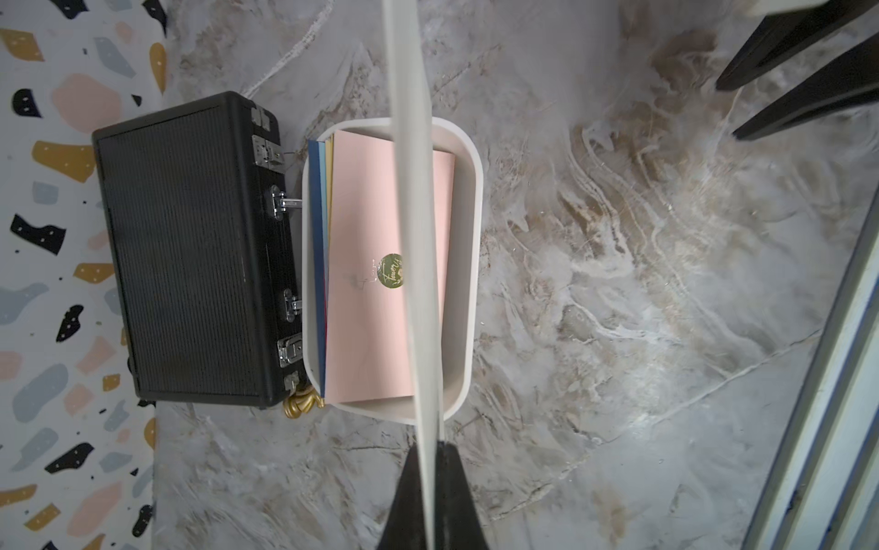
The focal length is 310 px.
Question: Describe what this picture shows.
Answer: A black case with silver latches sits beside a white container holding a pink envelope-like item and other coloured paper items on a marbled floor, with a speckled patterned surface at the left and dark gripper fingers in view.

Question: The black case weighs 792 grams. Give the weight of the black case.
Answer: 792 grams

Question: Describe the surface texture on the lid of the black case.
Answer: Fine parallel ridges

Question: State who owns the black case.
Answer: Can't tell from the photo

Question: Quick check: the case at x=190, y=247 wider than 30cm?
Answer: nope

